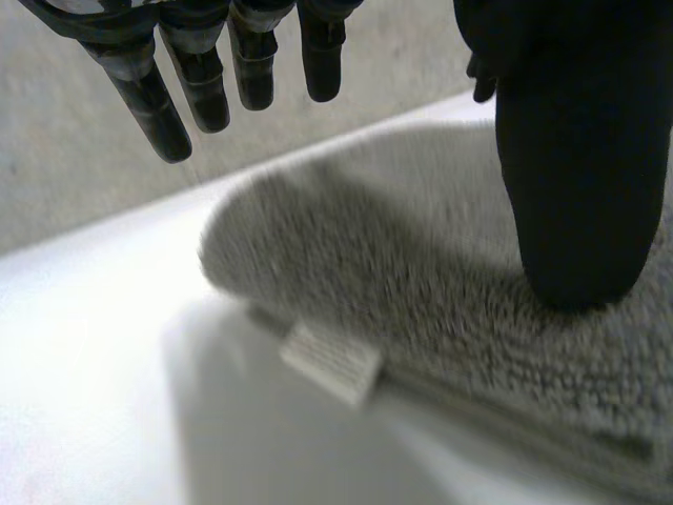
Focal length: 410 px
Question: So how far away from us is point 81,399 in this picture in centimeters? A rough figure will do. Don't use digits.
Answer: Thirty centimetres.

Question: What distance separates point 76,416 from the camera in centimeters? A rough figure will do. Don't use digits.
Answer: Twenty-nine centimetres.

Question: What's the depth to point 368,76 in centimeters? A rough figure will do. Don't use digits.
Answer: Seventy-two centimetres.

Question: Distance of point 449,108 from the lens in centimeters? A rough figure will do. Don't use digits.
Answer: Seventy-five centimetres.

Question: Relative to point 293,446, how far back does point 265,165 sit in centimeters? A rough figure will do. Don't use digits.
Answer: Forty-one centimetres.

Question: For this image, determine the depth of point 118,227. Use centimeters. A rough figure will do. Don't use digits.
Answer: Fifty-four centimetres.

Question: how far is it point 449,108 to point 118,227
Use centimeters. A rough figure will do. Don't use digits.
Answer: Fifty-eight centimetres.

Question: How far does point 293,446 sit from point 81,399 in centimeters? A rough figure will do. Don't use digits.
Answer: Seventeen centimetres.

